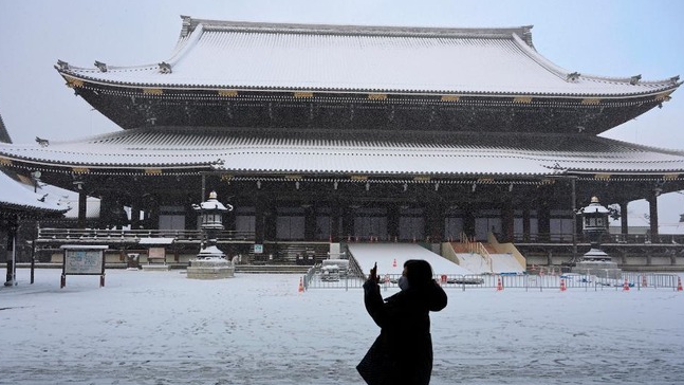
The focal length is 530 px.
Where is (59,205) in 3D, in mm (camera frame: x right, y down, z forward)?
(-10381, 485, 19323)

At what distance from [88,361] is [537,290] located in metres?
14.2

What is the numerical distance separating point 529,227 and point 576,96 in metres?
7.15

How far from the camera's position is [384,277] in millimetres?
17929

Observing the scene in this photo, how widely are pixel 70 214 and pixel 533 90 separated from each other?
2931 centimetres

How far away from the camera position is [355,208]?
91.9 ft

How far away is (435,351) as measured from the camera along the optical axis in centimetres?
755

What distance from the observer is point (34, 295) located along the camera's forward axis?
1433 centimetres

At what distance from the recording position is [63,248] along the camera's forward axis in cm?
1694

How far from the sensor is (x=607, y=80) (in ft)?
99.5

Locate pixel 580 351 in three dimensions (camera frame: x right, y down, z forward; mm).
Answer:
(3422, 2279, 7564)

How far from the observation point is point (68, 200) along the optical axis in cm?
3697

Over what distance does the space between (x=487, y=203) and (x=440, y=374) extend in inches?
900

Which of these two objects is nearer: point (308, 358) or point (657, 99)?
point (308, 358)

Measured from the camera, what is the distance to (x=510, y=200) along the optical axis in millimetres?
26887

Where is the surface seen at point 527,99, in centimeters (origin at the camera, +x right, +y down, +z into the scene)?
(958, -479, 2733)

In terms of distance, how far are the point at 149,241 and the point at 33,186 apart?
749 centimetres

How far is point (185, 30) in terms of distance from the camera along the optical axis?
36976 mm

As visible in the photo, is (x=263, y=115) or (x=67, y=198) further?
(x=67, y=198)

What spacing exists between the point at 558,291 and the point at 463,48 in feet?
76.3

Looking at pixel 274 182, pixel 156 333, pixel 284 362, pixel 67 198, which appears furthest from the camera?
pixel 67 198

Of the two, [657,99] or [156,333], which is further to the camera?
[657,99]

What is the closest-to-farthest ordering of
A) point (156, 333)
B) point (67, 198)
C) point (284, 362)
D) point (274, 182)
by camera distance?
point (284, 362) < point (156, 333) < point (274, 182) < point (67, 198)
